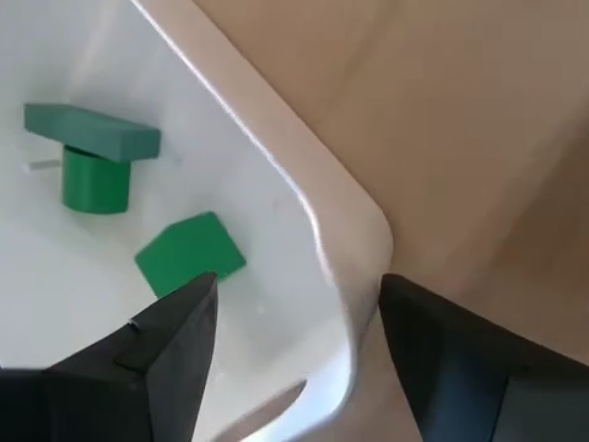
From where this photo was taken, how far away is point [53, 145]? 226 millimetres
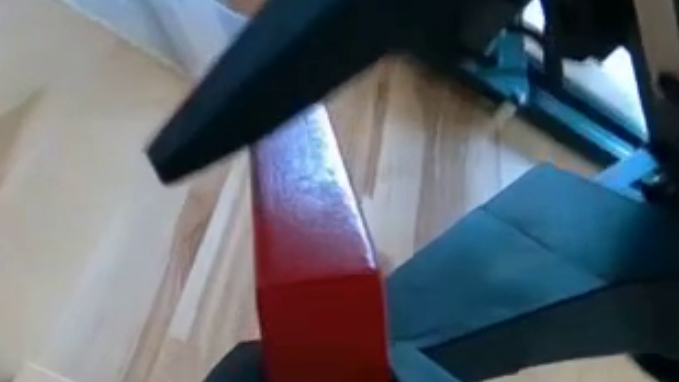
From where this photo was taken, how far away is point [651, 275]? 116 millimetres
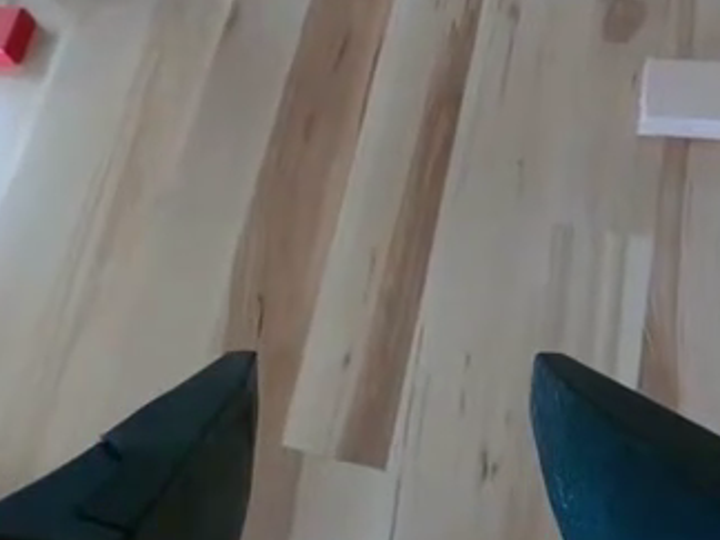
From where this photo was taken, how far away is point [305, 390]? 302 millimetres
